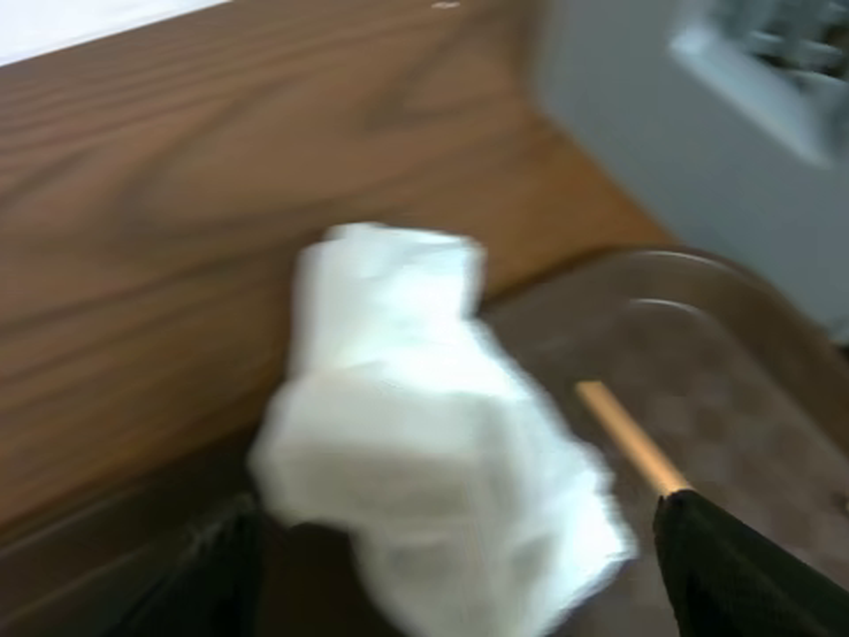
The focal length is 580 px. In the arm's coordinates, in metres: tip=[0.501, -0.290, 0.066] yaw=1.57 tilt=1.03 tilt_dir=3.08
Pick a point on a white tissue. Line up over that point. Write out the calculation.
White tissue: pixel (414, 452)
Spot straight below the gripper: (436, 576)
Error right in the picture ≈ -0.007 m
Error up in the picture ≈ 0.029 m
Picture right, in the arm's axes = (cos(yaw), sin(yaw)) = (cos(1.57), sin(1.57)) = (0.001, 1.000)
Picture up, in the arm's axes = (-sin(yaw), cos(yaw)) = (-1.000, 0.001)
Move = error right · picture right + error up · picture up = -0.007 · (0.001, 1.000) + 0.029 · (-1.000, 0.001) = (-0.029, -0.007) m
Goal = tip + move = (0.501, -0.290) + (-0.029, -0.007) = (0.472, -0.297) m
Length of the move = √((-0.029)² + (-0.007)²) = 0.030 m
Lined up before moving (within 0.02 m)? 0.030 ≥ 0.02, so no
